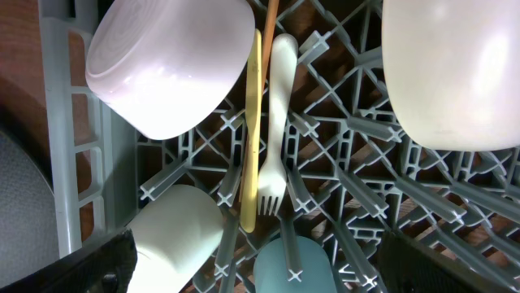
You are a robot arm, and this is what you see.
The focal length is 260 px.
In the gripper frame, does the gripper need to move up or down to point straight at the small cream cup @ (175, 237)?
Down.
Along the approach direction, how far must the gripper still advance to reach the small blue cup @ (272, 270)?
0.089 m.
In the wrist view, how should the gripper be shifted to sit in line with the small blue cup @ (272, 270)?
Right 0.012 m and down 0.120 m.
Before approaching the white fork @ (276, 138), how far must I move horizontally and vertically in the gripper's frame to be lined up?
Right 0.016 m and down 0.021 m.
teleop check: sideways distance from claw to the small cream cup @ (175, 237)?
Left 0.060 m.
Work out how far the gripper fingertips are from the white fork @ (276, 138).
0.148 m.
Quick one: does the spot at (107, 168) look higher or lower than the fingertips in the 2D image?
Higher.
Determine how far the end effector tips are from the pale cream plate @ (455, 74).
0.123 m.
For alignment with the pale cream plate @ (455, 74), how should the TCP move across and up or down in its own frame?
Right 0.096 m and up 0.050 m.
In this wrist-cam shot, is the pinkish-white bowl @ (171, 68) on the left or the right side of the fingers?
Left.
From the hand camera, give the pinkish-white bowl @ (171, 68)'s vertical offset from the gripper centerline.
Up 0.051 m.
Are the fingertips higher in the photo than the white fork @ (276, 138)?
No.
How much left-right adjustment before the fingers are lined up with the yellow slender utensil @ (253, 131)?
Left 0.005 m.
